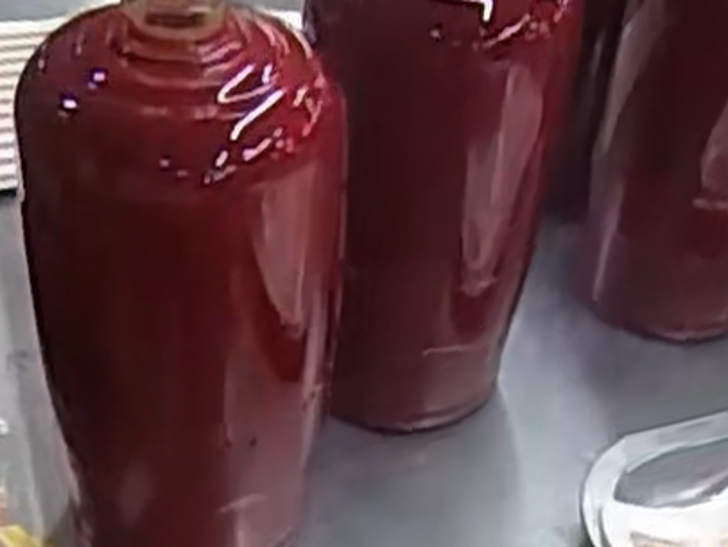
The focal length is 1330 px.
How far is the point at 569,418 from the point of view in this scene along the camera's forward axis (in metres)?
0.49

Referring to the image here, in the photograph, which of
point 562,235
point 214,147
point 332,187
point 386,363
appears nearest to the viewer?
point 214,147

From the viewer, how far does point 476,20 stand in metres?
0.39

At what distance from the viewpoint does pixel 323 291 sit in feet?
1.28

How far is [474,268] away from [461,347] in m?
0.03

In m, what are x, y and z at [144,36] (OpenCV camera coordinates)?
(-0.053, -0.057, 0.323)

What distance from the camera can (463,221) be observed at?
16.57 inches

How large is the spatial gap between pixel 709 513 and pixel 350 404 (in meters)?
0.13

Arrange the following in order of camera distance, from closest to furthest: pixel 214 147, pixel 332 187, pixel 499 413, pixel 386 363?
1. pixel 214 147
2. pixel 332 187
3. pixel 386 363
4. pixel 499 413

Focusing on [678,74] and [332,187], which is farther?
[678,74]

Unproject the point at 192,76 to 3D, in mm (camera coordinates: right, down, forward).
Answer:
(-41, -47, 322)

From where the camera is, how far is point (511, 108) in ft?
1.35

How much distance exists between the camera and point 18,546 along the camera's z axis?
16.41 inches

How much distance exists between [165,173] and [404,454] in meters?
0.19

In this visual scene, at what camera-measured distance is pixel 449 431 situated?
48.3 cm

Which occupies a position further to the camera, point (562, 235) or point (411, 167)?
point (562, 235)

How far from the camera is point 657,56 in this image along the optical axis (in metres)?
0.50

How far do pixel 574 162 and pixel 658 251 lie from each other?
0.239 ft

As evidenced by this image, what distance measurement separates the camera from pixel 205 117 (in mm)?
319

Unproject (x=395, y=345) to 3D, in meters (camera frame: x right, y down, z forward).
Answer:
(0.010, 0.024, 0.442)

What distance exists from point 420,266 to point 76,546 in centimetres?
14.2

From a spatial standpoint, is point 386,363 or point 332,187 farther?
point 386,363

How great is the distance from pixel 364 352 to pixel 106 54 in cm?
15.4
